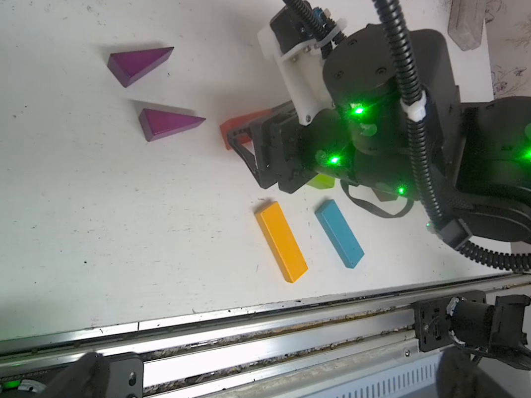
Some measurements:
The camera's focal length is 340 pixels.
**Question:** Along the viewing direction, how far away is the blue bar (m)? Number only.
**Answer:** 0.449

